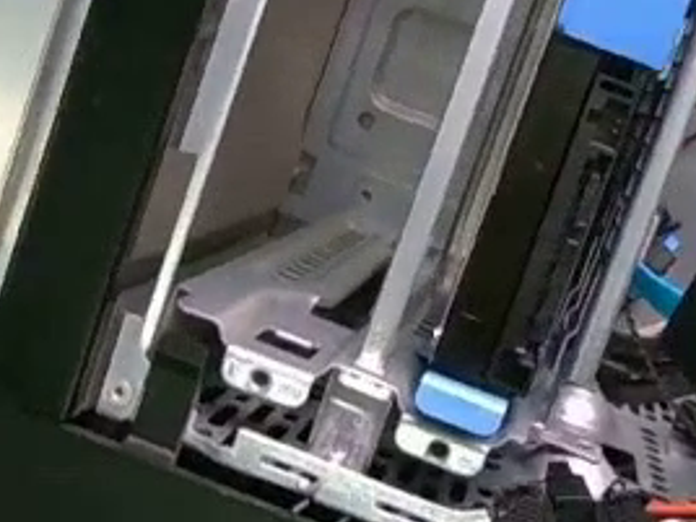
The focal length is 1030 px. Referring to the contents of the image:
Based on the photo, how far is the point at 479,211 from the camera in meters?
0.19

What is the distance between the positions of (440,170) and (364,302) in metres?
0.08

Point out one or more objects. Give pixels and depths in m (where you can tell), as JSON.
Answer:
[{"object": "silver cage", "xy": [453, 102]}, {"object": "disk", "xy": [549, 183], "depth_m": 0.186}]

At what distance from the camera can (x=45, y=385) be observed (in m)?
0.19

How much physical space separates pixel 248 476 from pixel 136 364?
0.093 ft

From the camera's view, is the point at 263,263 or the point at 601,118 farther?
the point at 263,263

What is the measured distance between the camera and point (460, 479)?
7.59 inches

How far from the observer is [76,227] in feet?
0.60

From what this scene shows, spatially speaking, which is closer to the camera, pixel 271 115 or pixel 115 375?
pixel 115 375

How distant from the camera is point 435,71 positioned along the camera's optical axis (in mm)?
336

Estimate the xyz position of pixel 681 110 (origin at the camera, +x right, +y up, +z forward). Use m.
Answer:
(0.062, 0.028, 0.183)

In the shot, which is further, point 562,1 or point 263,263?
point 263,263

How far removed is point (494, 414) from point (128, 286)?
0.07 m

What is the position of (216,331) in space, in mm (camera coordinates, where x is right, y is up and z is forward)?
(-24, -13, 197)

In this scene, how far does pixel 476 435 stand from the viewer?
0.628 ft

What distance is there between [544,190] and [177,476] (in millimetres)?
82

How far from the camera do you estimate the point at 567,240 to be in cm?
18.7

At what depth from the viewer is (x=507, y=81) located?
18.9 centimetres
